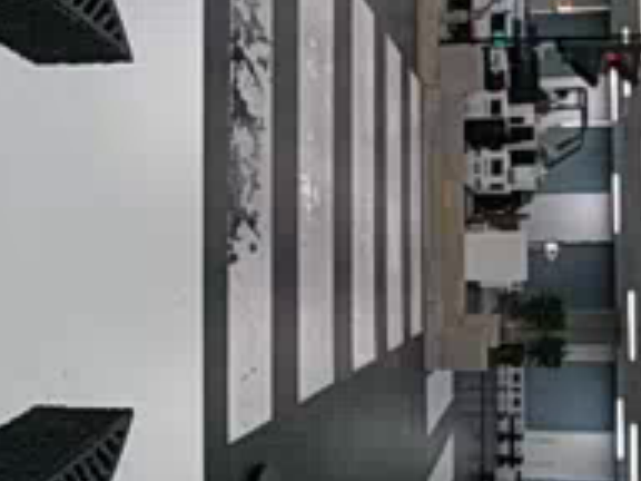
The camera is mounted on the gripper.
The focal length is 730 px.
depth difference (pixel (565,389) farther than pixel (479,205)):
3.26m
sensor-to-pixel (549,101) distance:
10.75m
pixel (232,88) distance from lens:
2.58m
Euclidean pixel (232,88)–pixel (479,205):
7.88m
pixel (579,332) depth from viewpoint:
13.12m
